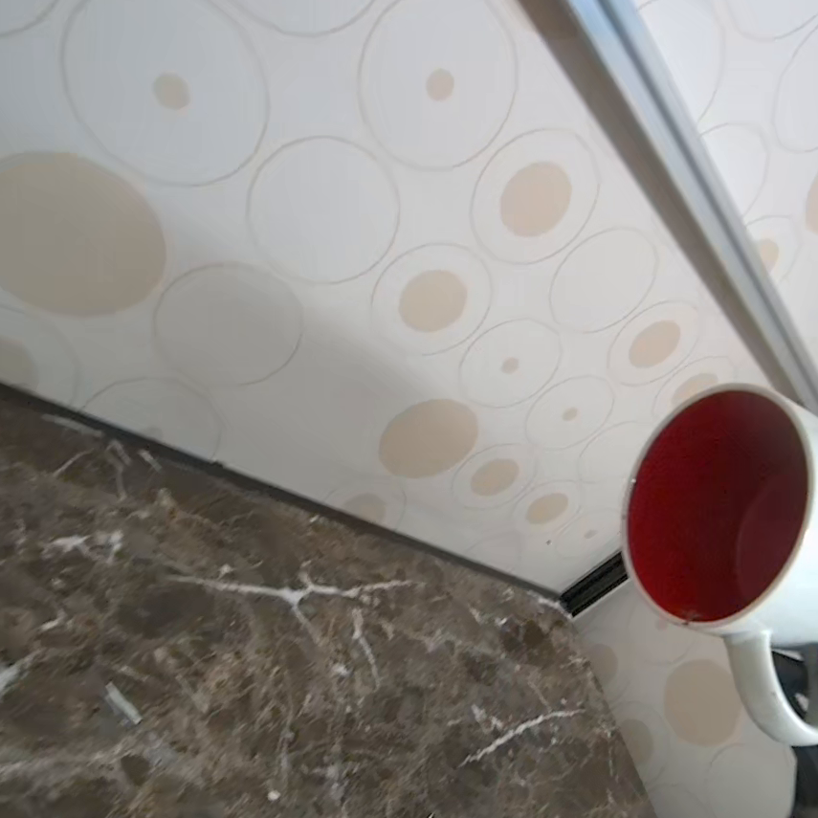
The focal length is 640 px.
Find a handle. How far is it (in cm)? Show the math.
Position in the image: (753, 667)
Edge pixels: (729, 635), (813, 745)
Span in the image = √((813 − 729)² + (745 − 635)²) = 138 px
Physical span ≈ 4.5 cm
Distance from the camera = focal length × physical span / span in the image = 640 × 4.5 / 138 = 20.9 cm
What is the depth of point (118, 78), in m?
0.35
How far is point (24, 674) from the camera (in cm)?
33.1
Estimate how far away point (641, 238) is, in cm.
55.8
